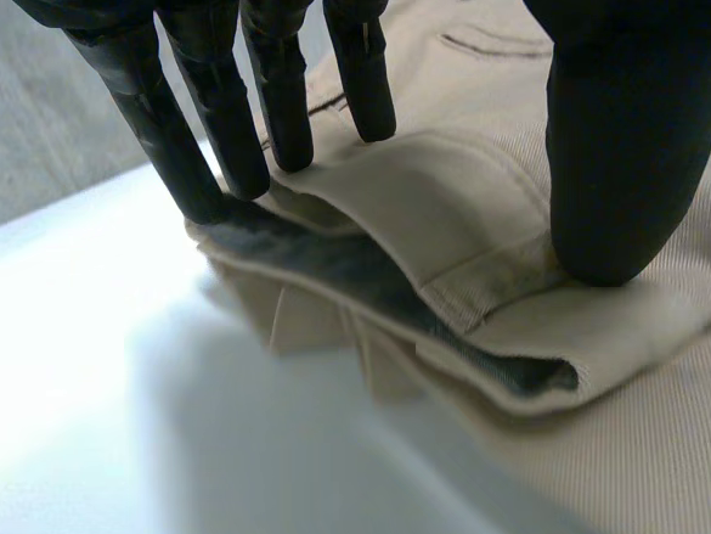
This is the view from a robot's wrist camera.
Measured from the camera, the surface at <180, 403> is thirty-one centimetres away.
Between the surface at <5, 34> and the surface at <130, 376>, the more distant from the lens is the surface at <5, 34>.
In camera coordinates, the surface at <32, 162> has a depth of fifty-one centimetres.
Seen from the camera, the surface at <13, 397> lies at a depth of thirty-three centimetres.
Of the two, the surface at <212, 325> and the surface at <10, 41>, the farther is the surface at <10, 41>.
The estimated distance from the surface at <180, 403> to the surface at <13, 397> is twelve centimetres.
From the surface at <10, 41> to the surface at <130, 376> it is thirty-eight centimetres.
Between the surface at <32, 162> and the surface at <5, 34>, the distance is twelve centimetres.
